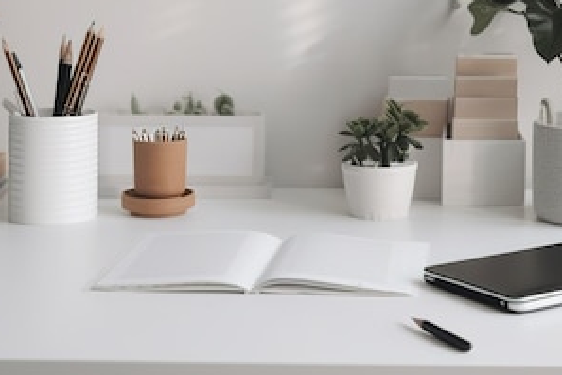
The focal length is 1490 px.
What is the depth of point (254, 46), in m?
2.126
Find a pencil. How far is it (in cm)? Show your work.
Pixel: (84, 71)
Edge pixels: (72, 114), (93, 23)
Size in the image = sqrt((93 - 72)^2 + (114 - 23)^2) = 93 px
Real size ≈ 11.9 cm
Distance = focal length * real size / size in the image = 1490 * 11.9 / 93 = 190.7 cm
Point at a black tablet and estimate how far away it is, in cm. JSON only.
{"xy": [551, 275], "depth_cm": 160.7}
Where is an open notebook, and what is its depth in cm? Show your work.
Pixel: (267, 262)
Edge pixels: (108, 269), (422, 266)
Size in the image = sqrt((422 - 108)^2 + (269 - 266)^2) = 314 px
Real size ≈ 35.2 cm
Distance = focal length * real size / size in the image = 1490 * 35.2 / 314 = 167.0 cm
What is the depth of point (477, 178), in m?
1.989
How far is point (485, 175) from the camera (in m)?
1.988
